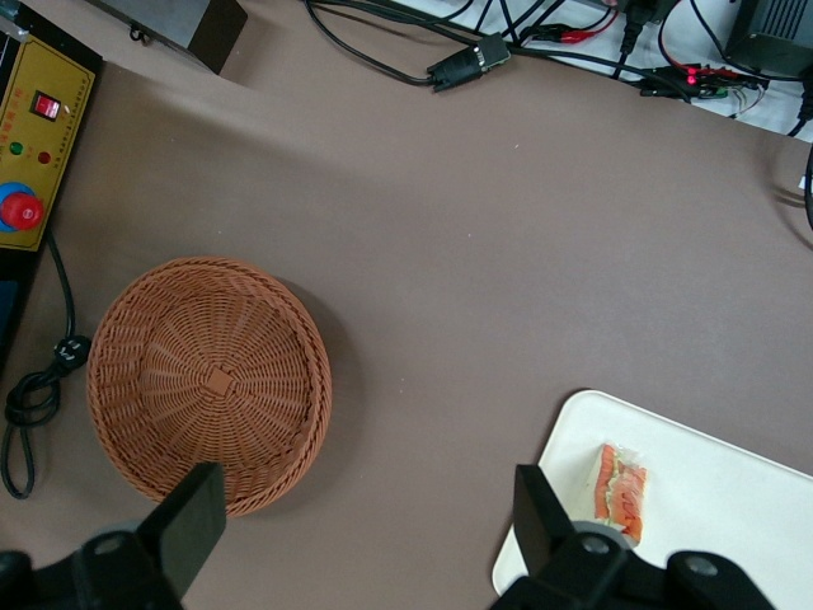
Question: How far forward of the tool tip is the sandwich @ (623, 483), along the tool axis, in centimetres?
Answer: That'd be 31.3 cm.

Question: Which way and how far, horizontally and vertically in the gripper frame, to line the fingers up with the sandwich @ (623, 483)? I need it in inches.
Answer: It's 9.2 in right and 7.0 in down.

